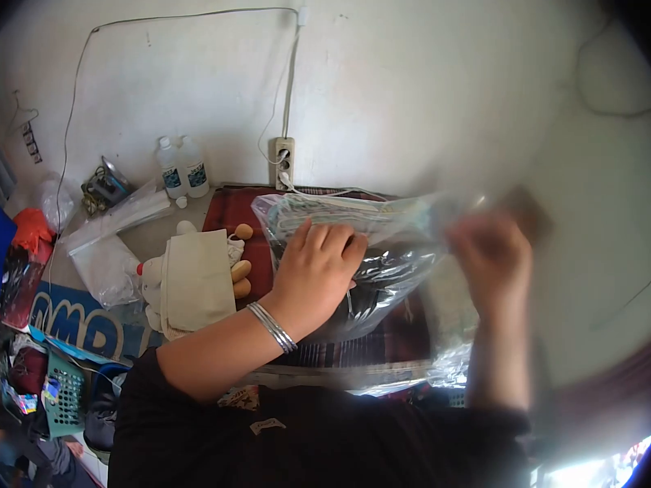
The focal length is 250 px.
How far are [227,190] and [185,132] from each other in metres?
0.26

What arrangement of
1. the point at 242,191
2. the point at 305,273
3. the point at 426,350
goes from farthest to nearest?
the point at 242,191, the point at 426,350, the point at 305,273

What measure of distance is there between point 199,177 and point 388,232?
2.233 feet

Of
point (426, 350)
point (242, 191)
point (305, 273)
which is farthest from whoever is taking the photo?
point (242, 191)

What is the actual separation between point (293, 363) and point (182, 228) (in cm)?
48.0

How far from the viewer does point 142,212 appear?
0.68 meters

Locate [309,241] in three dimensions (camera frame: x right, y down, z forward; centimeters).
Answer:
(-1.7, -0.2, 27.2)

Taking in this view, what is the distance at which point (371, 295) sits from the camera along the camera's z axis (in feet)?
1.18

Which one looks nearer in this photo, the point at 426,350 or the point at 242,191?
the point at 426,350

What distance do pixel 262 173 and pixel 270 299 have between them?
697 millimetres

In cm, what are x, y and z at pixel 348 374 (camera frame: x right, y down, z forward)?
(5.6, 29.8, 51.8)

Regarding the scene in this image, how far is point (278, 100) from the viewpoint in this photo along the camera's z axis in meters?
0.64

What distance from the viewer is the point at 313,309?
0.26 m

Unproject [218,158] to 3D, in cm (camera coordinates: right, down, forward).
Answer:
(-37.0, -30.2, 78.3)

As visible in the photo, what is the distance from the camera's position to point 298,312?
25.2 centimetres

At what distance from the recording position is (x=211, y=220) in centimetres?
71.4

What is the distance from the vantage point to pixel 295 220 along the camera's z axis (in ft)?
1.07

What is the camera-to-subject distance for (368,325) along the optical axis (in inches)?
17.50

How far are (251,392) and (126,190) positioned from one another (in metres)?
0.89

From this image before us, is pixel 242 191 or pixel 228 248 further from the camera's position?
pixel 242 191

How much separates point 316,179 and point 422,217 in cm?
59.6

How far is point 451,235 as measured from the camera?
7.76 inches
